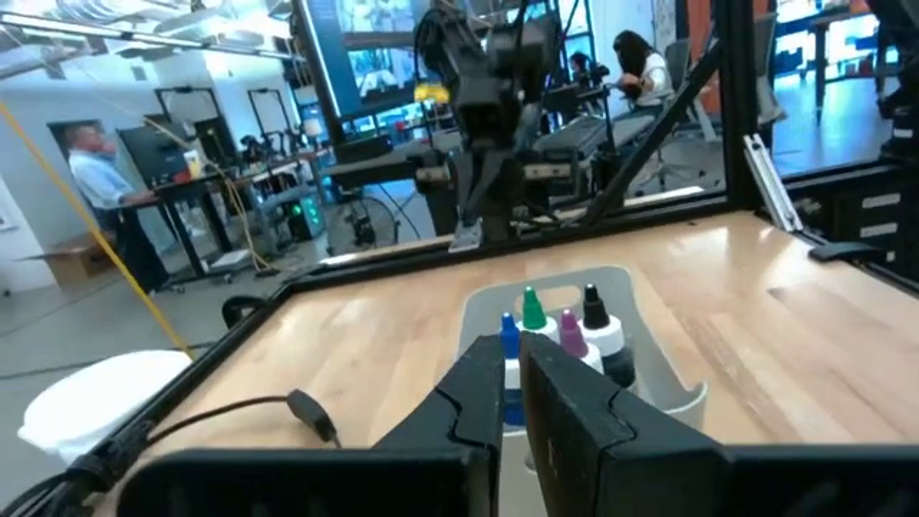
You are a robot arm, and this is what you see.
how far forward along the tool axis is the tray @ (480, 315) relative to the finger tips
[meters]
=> ~0.268 meters
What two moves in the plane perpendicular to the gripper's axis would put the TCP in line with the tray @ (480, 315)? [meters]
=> 0.004 meters to the right and 0.125 meters down
